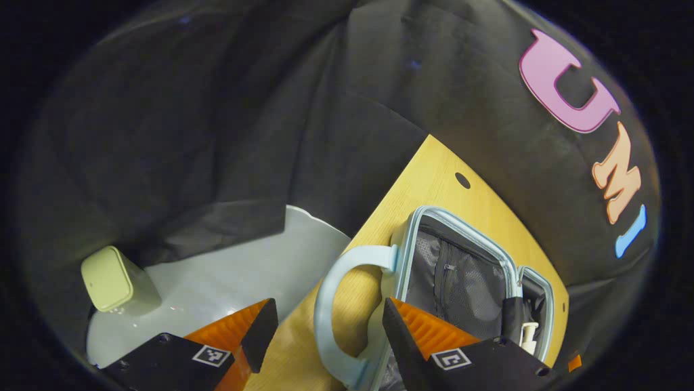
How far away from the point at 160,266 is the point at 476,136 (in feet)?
4.310

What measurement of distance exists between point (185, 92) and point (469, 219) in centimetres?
65.7

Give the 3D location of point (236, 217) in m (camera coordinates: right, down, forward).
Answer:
(-0.425, 0.091, 0.755)

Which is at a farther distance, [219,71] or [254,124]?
[254,124]

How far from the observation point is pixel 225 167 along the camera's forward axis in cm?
56.7

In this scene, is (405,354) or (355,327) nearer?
(405,354)

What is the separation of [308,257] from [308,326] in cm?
84.3

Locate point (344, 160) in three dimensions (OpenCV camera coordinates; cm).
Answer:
(-0.6, -14.5, 77.4)

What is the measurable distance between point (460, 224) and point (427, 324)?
0.635 feet

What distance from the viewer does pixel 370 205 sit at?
36.21 inches

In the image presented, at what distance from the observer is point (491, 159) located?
1.752ft

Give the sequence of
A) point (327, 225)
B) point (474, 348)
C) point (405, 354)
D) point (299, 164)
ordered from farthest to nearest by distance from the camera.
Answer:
point (327, 225), point (299, 164), point (405, 354), point (474, 348)

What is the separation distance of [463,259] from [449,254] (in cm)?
2.7

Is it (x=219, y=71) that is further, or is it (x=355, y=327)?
(x=219, y=71)

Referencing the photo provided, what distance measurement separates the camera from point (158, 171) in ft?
1.261

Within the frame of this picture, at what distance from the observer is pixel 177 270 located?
0.677 meters

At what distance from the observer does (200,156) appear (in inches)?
18.51

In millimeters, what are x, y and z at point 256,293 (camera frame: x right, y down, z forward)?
(-384, 469, 773)

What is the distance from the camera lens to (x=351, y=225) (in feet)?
3.464

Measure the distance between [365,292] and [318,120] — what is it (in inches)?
23.66

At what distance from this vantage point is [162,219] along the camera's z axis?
523 millimetres

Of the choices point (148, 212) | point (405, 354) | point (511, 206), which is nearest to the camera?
point (405, 354)

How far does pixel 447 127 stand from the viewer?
1.832ft
